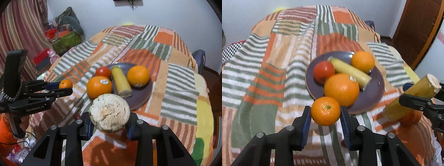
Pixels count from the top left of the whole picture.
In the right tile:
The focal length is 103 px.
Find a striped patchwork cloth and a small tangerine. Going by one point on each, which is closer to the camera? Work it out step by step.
Striped patchwork cloth: at (259, 75), depth: about 20.4 cm
Small tangerine: at (325, 111), depth: about 10.1 cm
Comparison: 10.1 < 20.4
Closer: small tangerine
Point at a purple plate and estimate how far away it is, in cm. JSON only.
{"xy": [376, 92], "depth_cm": 22.0}
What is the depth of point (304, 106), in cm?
19.1
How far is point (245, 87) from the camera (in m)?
0.206
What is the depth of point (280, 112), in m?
0.182
